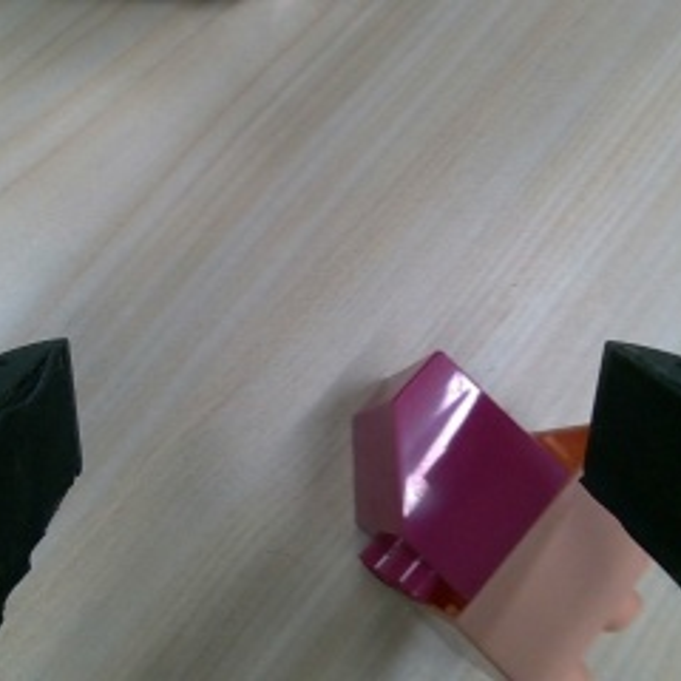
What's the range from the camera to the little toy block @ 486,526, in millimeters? Depth: 102 mm.
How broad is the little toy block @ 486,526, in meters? Probably around 0.039 m.
